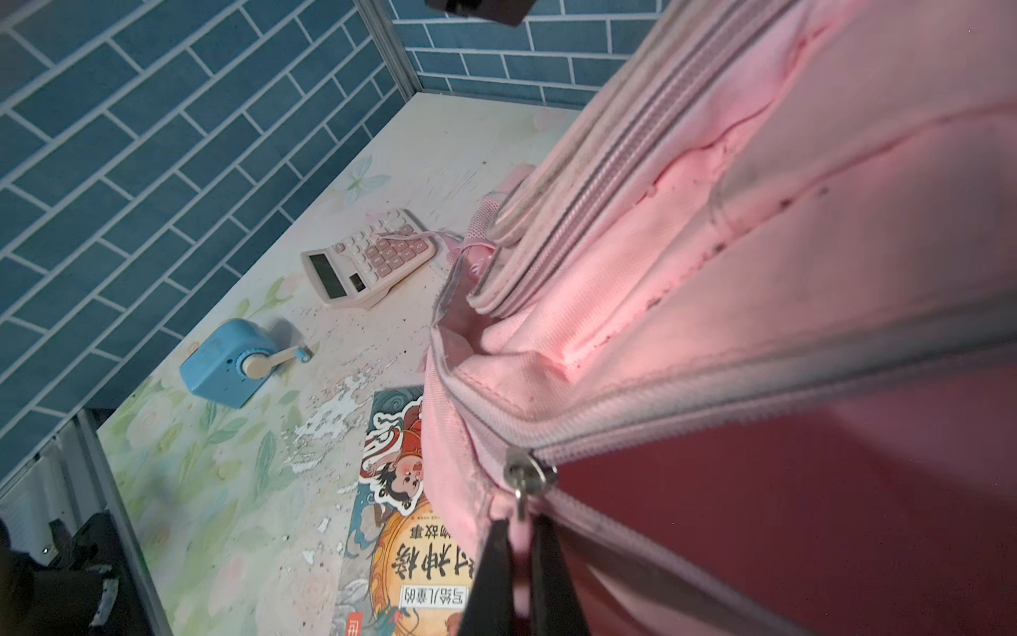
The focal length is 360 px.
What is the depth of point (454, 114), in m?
0.609
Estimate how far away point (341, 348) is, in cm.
42.9
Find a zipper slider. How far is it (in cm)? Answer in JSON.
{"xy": [527, 478], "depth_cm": 8.3}
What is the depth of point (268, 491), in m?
0.365
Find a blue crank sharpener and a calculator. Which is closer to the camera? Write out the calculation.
Blue crank sharpener: pixel (224, 372), depth ≈ 39.9 cm
Calculator: pixel (355, 270), depth ≈ 44.7 cm
Compare the depths: 39.9 < 44.7
Closer to the camera: blue crank sharpener
